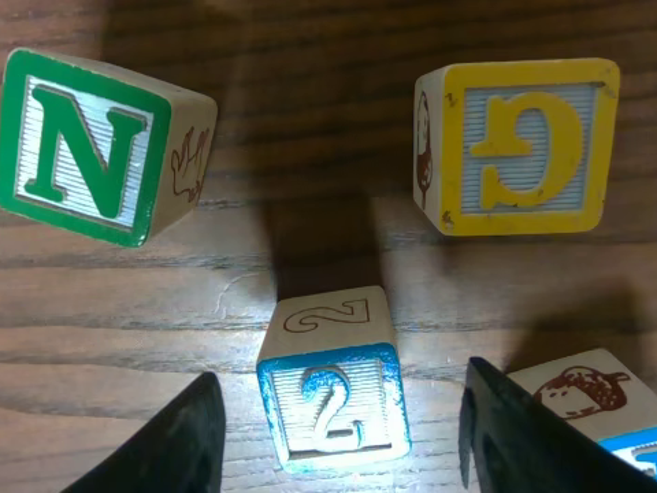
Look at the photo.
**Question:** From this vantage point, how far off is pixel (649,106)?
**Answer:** About 104 millimeters from the camera.

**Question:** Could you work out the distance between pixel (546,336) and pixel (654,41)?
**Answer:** ~76 millimeters

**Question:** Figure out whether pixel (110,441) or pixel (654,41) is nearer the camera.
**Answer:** The closer one is pixel (654,41).

